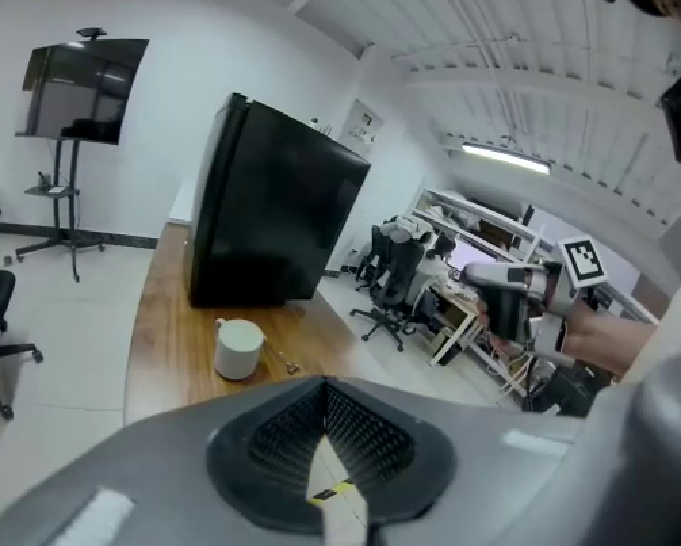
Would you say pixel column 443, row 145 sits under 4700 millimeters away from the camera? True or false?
True
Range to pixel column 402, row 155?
I'd estimate 268.9 centimeters.
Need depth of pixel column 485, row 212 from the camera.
Looks like 289.4 centimeters.
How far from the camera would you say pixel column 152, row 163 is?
It's 122.4 centimeters away.
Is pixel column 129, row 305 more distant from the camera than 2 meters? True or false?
False
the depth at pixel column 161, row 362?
27.9 centimeters or so.
